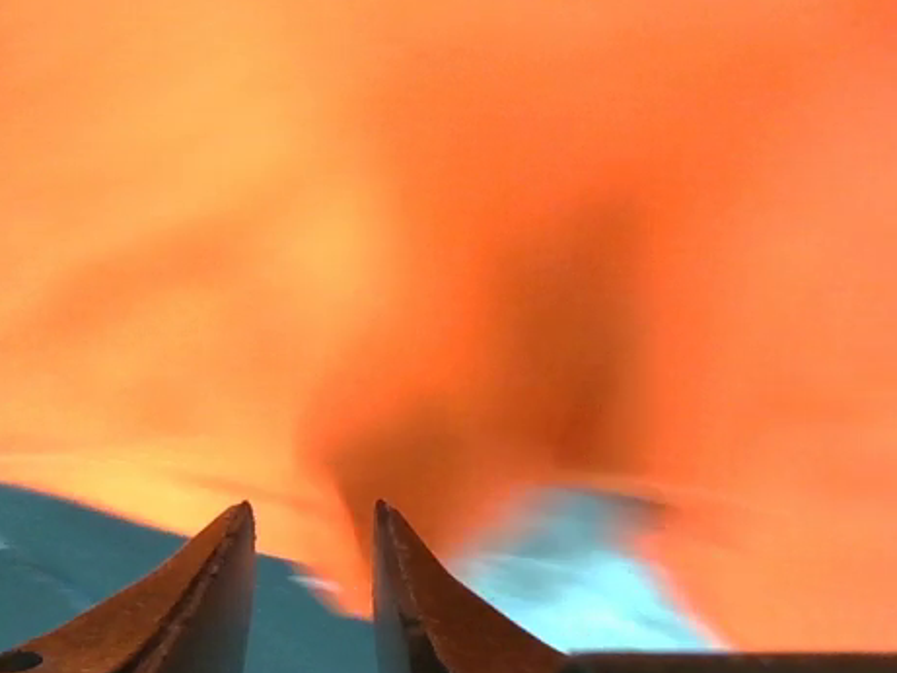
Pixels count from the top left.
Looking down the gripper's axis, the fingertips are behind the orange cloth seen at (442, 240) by 1.2 in.
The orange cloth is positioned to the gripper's right.
